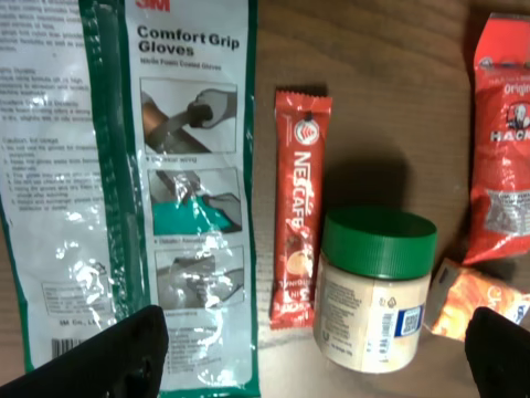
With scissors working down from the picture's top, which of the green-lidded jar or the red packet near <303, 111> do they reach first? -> the red packet
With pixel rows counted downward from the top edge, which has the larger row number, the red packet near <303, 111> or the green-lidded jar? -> the green-lidded jar
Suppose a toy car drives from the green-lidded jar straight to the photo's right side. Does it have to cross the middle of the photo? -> no
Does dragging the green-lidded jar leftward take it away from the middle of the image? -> no
